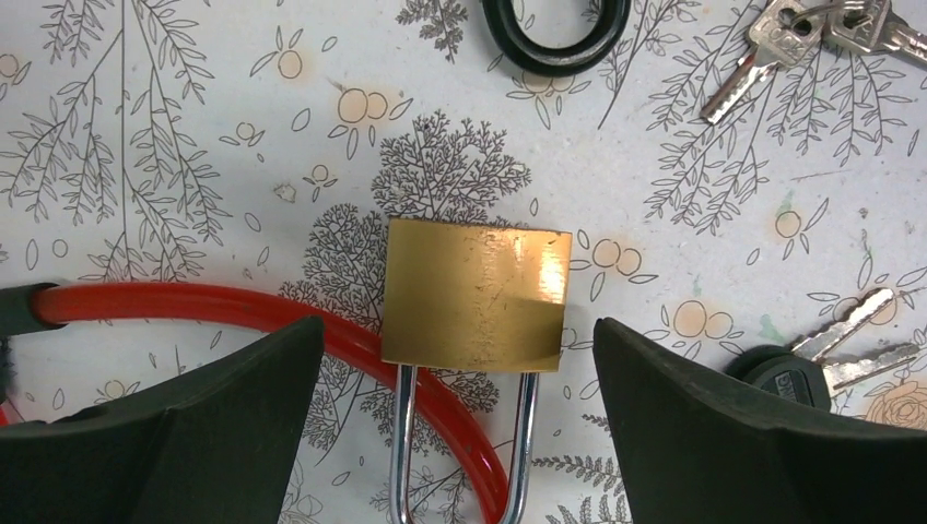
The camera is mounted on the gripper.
Q: Suppose the small silver key at [812, 348] is dragged straight away from the brass padlock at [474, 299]. Which way does it move in the camera's view, left or right?
A. left
B. right
A: B
Q: After a left-right flip of the picture, where would the small silver key at [812, 348] sit relative to the brass padlock: right or left?
A. right
B. left
A: B
